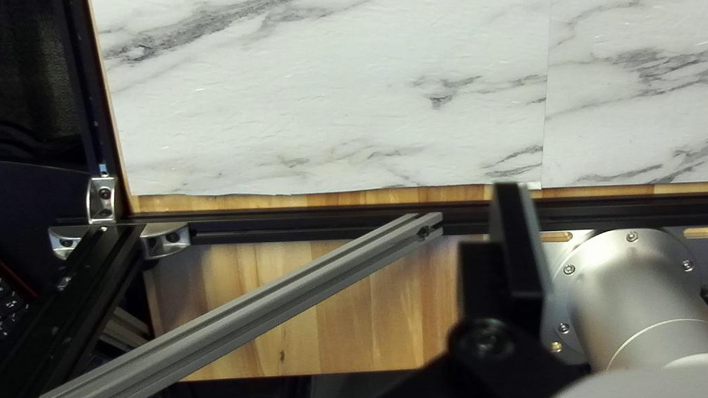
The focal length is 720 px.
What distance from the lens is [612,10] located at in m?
0.480

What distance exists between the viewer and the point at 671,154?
0.524 m

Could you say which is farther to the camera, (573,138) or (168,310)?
(168,310)

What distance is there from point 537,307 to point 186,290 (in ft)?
1.674

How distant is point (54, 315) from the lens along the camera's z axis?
442 millimetres

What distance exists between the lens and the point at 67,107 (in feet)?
4.754

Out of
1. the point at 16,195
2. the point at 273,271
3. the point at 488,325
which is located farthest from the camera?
the point at 16,195

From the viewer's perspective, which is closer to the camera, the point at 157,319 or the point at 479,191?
the point at 479,191

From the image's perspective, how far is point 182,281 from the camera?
1.918ft

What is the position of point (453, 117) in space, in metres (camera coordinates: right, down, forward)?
(0.073, -0.059, 0.515)

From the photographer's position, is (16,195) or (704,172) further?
(16,195)

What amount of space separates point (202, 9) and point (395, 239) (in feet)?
0.661

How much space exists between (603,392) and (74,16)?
493 millimetres

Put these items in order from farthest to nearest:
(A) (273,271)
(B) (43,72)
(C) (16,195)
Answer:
(B) (43,72), (C) (16,195), (A) (273,271)

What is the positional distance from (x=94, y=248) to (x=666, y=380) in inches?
19.38

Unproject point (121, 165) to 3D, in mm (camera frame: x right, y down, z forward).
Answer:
(-166, -24, 541)

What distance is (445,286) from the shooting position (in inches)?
22.84

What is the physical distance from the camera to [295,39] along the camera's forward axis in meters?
0.496

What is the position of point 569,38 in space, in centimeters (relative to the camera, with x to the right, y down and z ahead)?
(15.0, -11.2, 48.9)

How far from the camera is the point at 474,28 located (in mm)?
488

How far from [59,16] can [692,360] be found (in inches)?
17.91

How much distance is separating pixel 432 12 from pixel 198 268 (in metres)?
0.268

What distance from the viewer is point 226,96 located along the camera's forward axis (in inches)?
20.25
